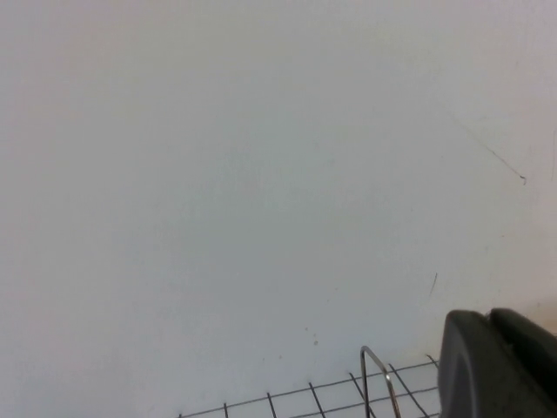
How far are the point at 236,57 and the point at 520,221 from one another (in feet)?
1.27

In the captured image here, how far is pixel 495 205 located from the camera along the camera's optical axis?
61.5 cm

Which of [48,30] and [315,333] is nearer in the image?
[48,30]

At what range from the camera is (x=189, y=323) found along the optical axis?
1.895 ft

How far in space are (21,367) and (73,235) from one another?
15.7 cm

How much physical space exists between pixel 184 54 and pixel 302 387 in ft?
1.32

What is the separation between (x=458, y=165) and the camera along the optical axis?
0.59 meters

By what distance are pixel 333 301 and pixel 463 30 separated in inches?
12.69

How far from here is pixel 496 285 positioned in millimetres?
650

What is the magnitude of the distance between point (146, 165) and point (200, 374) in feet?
0.82

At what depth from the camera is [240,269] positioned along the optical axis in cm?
57.1

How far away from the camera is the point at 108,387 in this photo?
579 mm

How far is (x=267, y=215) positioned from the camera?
1.827ft

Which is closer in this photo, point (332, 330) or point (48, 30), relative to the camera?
point (48, 30)

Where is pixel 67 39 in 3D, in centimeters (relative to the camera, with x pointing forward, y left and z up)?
(44.7, 17.5, 14.9)

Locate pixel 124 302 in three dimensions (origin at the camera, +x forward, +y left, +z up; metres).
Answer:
(0.552, 0.157, -0.091)

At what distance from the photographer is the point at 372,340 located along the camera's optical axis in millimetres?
640

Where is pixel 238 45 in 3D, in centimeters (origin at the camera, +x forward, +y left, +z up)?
(49.2, 3.4, 15.9)

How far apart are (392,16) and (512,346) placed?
19.21 inches

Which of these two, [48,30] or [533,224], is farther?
[533,224]

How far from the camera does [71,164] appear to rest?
49.1 cm
